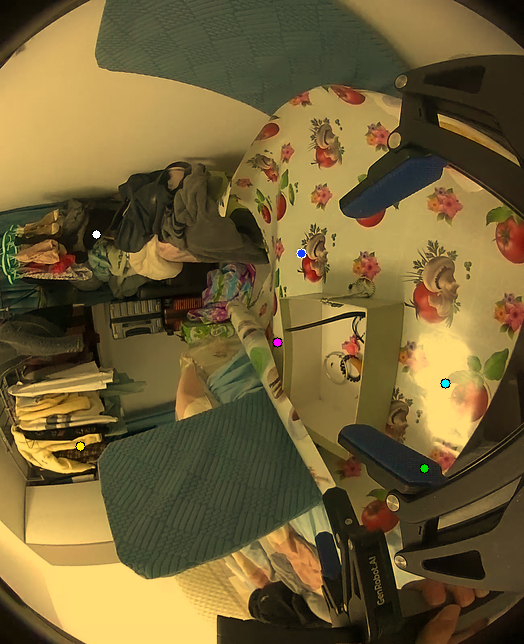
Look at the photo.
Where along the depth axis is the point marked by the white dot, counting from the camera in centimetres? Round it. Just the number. 123
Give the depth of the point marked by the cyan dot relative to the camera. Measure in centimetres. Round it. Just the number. 30
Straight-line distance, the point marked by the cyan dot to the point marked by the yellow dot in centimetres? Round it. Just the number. 178
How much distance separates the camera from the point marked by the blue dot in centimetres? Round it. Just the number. 51
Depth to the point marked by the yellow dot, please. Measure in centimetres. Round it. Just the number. 107
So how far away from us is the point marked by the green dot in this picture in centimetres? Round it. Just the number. 7
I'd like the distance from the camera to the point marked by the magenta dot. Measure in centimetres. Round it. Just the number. 63
